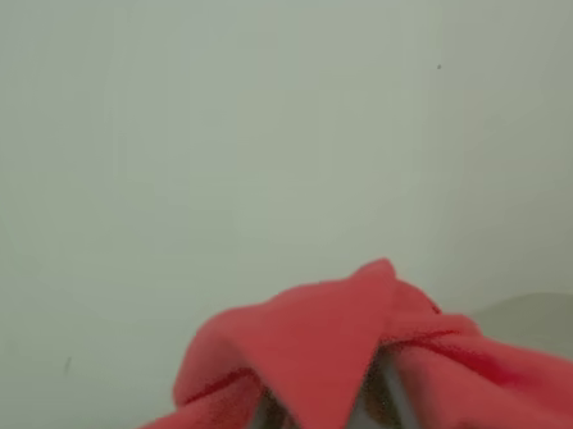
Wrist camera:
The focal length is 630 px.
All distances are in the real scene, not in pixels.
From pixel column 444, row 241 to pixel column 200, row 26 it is 37.2 cm.
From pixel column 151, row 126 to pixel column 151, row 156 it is 2.4 cm.
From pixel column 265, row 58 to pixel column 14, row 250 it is 25.5 cm.
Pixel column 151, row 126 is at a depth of 51.1 cm.
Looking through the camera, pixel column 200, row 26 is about 51.3 cm away.
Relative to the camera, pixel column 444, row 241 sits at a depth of 72.5 cm.
